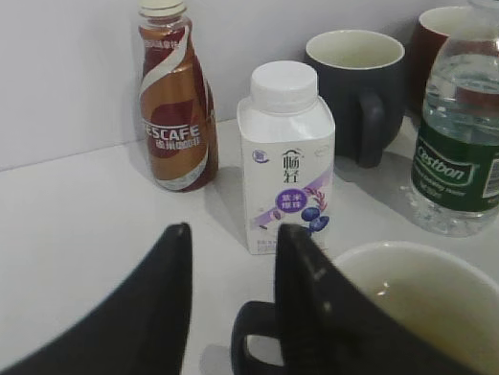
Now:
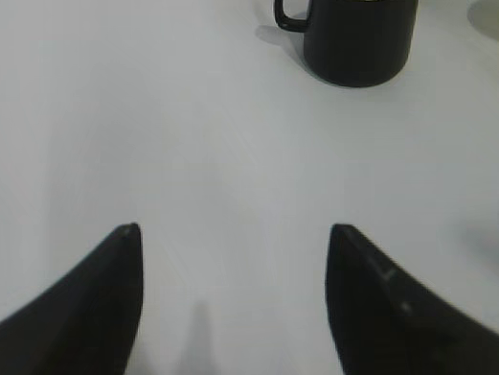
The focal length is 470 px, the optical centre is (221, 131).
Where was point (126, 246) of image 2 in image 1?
on the gripper
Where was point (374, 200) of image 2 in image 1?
out of view
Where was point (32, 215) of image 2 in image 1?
out of view
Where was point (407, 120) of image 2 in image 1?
out of view
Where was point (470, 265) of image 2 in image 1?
out of view
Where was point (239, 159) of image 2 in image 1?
out of view
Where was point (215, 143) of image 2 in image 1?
out of view
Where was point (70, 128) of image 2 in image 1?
out of view
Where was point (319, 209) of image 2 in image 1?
out of view
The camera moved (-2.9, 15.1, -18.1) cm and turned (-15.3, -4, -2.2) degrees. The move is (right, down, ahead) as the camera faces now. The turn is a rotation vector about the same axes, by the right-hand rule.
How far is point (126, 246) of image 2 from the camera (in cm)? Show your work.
In image 1: it moves with the camera, so can't triangulate
Depth by eye ≈ 10.4 cm
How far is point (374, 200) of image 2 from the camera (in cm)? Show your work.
In image 1: out of view, so can't triangulate
Depth by eye ≈ 32.2 cm
